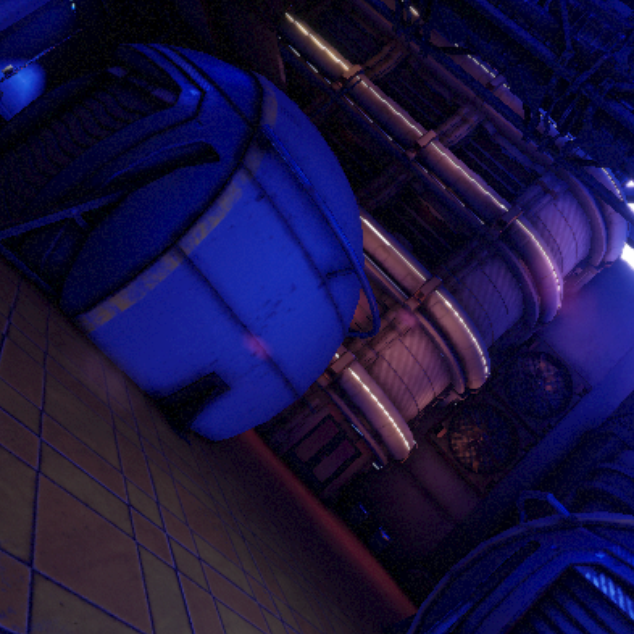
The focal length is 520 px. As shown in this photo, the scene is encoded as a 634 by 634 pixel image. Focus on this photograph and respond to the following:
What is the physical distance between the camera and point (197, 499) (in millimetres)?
5877

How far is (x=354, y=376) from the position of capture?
64.3 ft

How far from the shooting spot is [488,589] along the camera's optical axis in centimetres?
759

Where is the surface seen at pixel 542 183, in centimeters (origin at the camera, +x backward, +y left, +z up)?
(-2237, -999, 586)

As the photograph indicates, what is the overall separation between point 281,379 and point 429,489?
811 inches

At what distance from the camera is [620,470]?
22.8 metres

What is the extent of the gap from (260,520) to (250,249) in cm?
414

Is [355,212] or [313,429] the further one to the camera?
[313,429]

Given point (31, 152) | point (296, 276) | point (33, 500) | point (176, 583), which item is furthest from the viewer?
point (31, 152)

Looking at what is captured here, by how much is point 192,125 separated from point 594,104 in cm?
892

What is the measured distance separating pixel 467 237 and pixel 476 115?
608 cm

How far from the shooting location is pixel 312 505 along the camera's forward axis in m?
16.6

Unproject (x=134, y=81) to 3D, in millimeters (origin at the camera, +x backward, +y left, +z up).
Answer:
(-9375, 3169, 4121)

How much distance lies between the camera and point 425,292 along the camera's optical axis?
20297 millimetres

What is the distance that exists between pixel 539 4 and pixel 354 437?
16.0m

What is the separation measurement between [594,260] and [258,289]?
21878mm

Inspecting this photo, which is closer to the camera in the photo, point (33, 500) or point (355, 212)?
point (33, 500)

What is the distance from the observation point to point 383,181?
23063 millimetres

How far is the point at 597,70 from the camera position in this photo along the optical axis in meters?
11.1

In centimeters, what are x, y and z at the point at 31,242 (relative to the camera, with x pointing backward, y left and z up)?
(-714, 378, 98)

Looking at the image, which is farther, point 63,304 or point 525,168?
point 525,168

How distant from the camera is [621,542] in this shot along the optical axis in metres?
7.28

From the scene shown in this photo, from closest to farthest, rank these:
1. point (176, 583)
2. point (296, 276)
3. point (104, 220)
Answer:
point (176, 583) → point (104, 220) → point (296, 276)
